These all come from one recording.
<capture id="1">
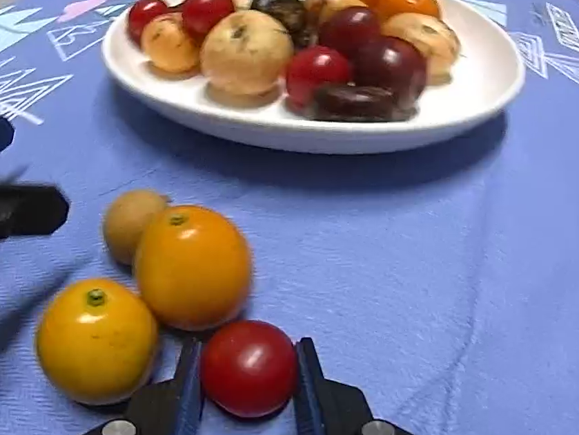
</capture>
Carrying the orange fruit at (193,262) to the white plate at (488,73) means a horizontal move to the right in the frame.
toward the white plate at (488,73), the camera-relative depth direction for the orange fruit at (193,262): farther
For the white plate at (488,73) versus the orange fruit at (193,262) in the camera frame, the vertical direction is up.
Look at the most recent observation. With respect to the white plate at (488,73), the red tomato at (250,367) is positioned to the left in the frame.
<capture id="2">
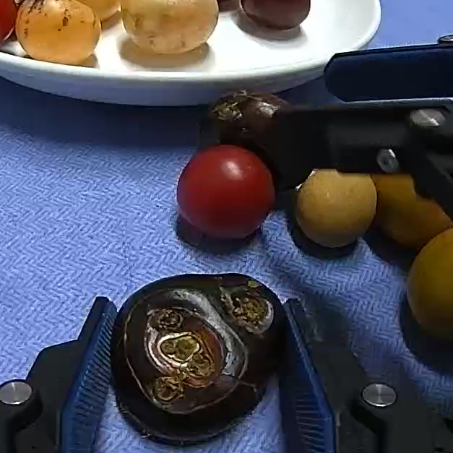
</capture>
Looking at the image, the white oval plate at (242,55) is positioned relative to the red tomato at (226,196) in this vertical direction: up.
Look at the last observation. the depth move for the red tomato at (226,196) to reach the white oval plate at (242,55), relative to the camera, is farther
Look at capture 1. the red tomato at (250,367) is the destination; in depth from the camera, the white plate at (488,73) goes closer
